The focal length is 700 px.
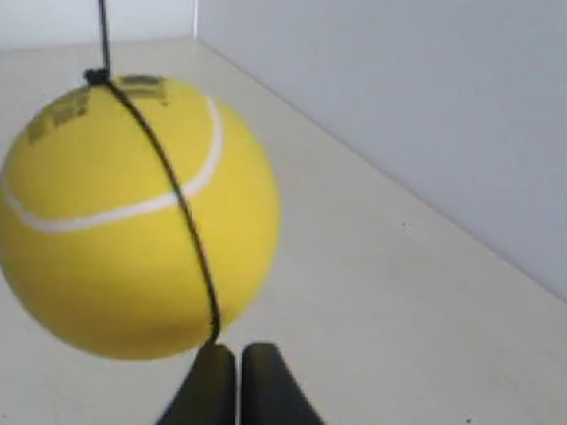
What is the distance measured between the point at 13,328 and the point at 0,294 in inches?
1.42

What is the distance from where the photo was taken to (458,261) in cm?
52.0

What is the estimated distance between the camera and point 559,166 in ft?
1.56

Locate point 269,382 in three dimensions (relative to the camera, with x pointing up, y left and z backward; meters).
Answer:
(-0.024, 0.002, -0.100)

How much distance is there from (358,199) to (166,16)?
0.44 metres

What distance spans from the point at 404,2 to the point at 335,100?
0.434 ft

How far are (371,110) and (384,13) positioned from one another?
86 mm

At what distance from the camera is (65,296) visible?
0.11 metres

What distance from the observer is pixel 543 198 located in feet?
1.61

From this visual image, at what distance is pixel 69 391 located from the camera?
1.210 ft

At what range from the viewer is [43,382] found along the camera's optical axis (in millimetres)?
372

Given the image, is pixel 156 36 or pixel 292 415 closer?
pixel 292 415

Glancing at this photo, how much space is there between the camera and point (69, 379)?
376 mm

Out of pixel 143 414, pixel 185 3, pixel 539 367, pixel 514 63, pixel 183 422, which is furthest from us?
pixel 185 3

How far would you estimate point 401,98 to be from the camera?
1.948 ft

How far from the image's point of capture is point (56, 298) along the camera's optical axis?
115 millimetres

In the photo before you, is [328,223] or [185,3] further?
[185,3]

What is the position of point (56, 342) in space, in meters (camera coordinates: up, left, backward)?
(-0.074, 0.130, -0.399)

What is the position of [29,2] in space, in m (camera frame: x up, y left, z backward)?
(0.243, 0.293, -0.801)

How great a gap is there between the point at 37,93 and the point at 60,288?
0.66m

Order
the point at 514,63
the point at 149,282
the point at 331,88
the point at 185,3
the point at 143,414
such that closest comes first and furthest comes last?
1. the point at 149,282
2. the point at 143,414
3. the point at 514,63
4. the point at 331,88
5. the point at 185,3

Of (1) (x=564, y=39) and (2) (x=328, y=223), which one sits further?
(2) (x=328, y=223)

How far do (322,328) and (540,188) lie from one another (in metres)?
0.18
